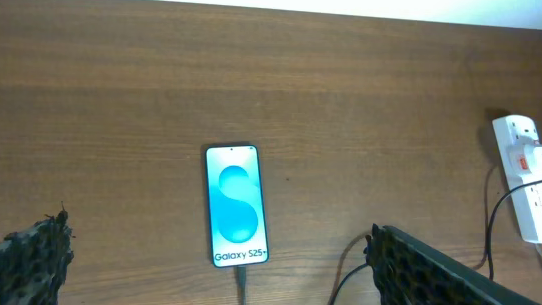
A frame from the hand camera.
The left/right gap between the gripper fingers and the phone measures 0.5in to the right.
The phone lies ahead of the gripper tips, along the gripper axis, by 11.5in.
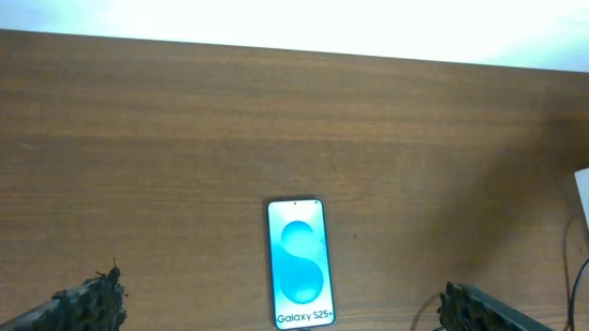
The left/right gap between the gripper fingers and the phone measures 0.5in to the right.
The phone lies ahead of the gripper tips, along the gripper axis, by 11.2in.
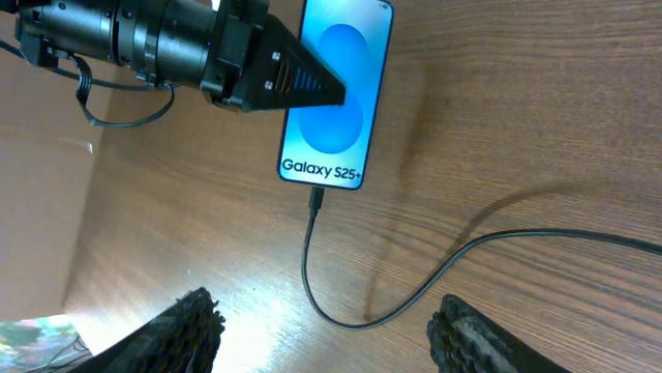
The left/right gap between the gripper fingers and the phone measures 0.5in to the right.
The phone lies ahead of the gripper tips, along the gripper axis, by 8.5in.
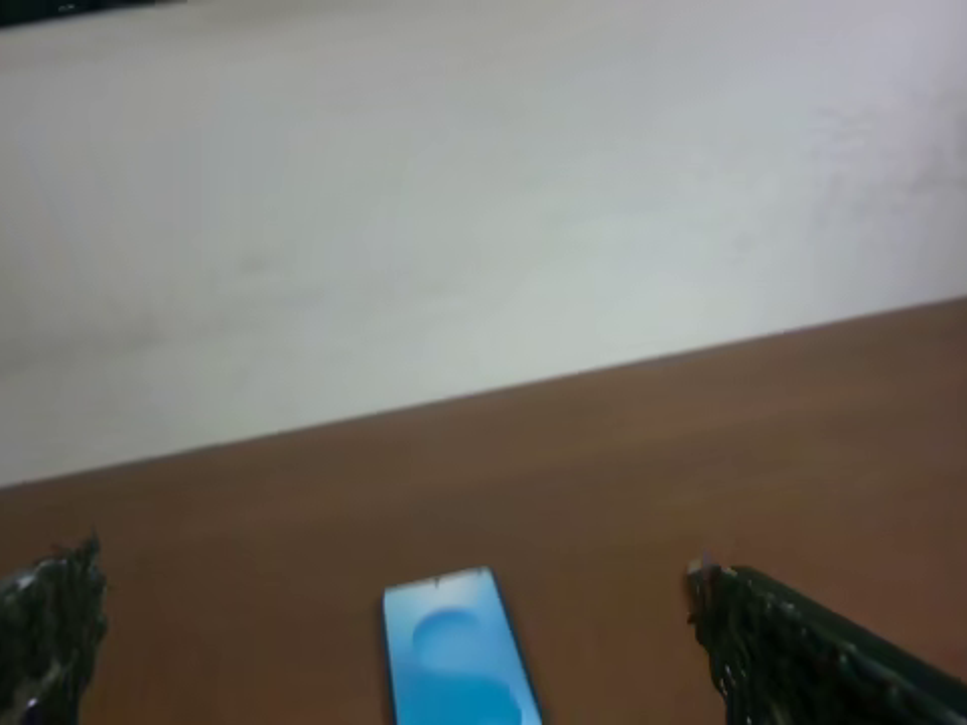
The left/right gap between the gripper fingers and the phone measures 1.0in to the right.
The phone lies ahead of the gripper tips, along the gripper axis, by 7.0in.
